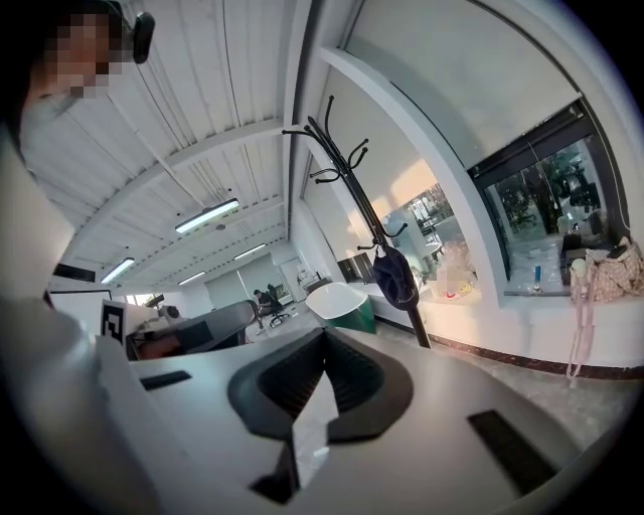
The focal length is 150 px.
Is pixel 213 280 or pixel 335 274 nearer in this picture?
pixel 335 274

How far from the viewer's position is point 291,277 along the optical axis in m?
4.10

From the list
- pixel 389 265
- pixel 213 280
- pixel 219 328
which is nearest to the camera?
pixel 219 328

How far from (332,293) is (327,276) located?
1109 millimetres

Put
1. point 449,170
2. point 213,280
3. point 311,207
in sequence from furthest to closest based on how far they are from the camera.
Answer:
point 213,280 → point 311,207 → point 449,170

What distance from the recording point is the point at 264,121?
1.45m

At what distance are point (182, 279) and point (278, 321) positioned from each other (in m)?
3.21

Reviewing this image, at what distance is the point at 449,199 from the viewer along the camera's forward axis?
61.1cm

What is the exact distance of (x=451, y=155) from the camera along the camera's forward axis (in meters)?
0.57

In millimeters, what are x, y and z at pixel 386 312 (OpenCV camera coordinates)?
(759, 682, 1654)

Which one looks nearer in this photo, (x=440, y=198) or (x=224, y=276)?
(x=440, y=198)

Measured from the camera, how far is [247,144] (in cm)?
167.1

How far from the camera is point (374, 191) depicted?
49.93 inches

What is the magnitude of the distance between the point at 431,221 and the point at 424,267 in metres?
0.57

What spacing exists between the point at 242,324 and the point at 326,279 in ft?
10.73

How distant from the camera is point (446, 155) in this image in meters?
0.56

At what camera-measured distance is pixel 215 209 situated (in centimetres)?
212.8

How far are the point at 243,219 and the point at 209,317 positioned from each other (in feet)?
11.88

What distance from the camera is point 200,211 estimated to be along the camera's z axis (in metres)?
2.40

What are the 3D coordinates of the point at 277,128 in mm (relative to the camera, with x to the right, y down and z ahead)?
(-545, -1521, 1476)

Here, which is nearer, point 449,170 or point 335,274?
point 449,170

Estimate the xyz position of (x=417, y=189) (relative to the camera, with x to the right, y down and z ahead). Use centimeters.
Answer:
(64.2, -44.3, 89.1)

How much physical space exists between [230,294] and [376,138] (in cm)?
474.8
